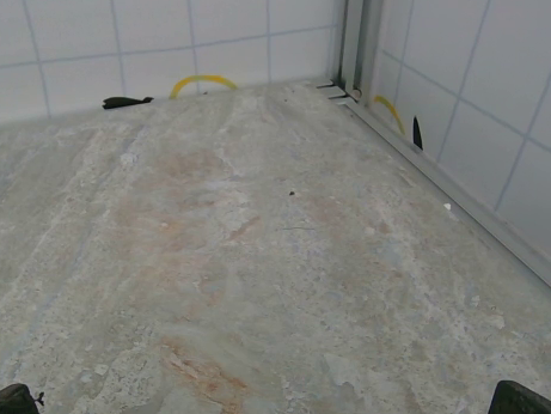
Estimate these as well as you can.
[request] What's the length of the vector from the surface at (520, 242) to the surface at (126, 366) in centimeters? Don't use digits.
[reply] twenty-five centimetres
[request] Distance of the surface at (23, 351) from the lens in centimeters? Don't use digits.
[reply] twenty-one centimetres
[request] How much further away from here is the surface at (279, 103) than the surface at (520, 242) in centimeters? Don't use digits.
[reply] thirteen centimetres
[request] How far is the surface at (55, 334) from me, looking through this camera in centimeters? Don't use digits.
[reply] twenty-two centimetres
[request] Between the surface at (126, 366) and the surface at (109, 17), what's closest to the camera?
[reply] the surface at (126, 366)
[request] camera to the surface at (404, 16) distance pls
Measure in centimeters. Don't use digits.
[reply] forty-five centimetres
